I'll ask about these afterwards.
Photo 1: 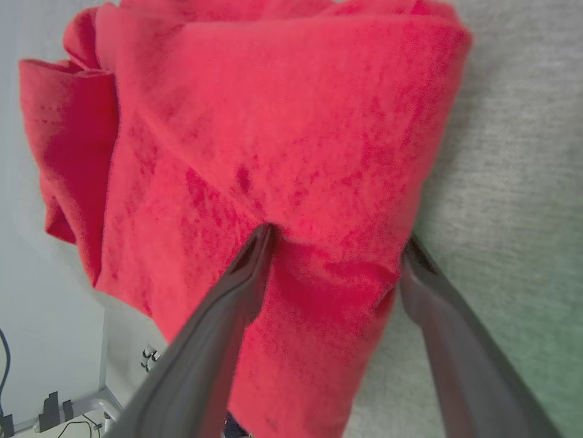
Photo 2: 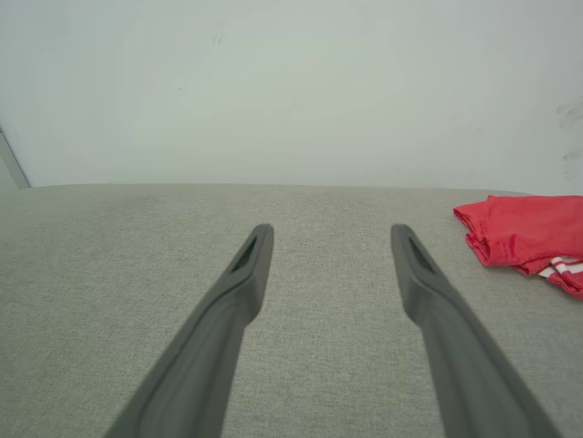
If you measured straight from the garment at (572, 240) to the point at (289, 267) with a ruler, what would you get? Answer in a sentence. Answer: The distance is about 30 centimetres.
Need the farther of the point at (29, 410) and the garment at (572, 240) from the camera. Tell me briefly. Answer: Farther: the garment at (572, 240)
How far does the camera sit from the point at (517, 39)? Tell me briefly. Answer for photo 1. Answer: Close to 7 centimetres.
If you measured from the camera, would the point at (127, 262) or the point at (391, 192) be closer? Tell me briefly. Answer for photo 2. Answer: Should be the point at (127, 262).
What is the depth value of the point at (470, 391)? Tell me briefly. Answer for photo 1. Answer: Maybe 6 centimetres.
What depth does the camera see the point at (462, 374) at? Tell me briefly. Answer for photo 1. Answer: 6 centimetres or so.
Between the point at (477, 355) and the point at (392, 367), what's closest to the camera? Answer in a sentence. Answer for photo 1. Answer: The point at (477, 355) is in front.
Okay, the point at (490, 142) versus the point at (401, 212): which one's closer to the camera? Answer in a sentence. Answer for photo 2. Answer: That's the point at (401, 212).
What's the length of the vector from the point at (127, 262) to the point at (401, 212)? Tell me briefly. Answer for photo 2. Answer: About 35 centimetres apart.
